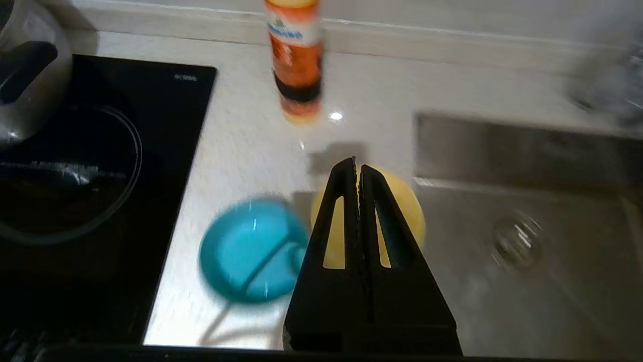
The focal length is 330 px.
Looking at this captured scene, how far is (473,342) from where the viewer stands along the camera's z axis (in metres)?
0.335

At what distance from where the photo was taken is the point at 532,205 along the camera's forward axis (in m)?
0.401

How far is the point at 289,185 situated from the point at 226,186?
74mm

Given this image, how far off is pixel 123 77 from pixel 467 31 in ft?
1.567

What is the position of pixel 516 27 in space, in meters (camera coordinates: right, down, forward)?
(0.263, -0.214, 0.442)

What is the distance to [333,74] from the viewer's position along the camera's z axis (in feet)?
1.489

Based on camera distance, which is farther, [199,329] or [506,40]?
[506,40]

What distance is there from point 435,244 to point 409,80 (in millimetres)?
231

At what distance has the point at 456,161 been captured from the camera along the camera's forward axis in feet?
1.370

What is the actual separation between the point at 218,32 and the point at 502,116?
416mm

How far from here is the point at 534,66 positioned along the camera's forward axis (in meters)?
0.477

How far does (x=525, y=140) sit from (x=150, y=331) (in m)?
0.505

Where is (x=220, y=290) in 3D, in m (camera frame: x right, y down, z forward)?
(-0.099, 0.101, 0.314)

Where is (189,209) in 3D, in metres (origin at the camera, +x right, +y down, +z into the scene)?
(-0.155, 0.028, 0.377)

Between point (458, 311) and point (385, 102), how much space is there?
0.887 ft

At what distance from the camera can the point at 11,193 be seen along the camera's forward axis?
1.227ft

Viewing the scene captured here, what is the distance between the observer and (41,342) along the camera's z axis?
1.057 ft

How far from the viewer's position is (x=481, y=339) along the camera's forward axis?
0.337 meters

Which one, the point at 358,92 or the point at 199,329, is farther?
the point at 358,92

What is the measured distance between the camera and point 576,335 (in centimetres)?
34.3
